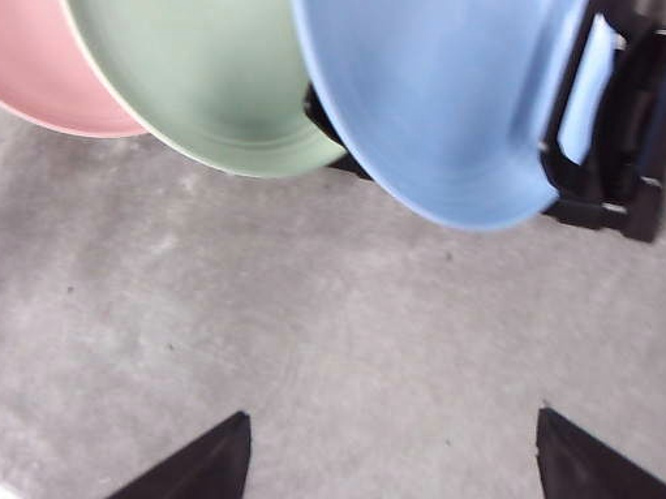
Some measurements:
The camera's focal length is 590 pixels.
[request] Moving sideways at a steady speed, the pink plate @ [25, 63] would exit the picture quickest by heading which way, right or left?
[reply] left
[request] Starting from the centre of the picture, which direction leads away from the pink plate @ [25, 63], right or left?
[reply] right
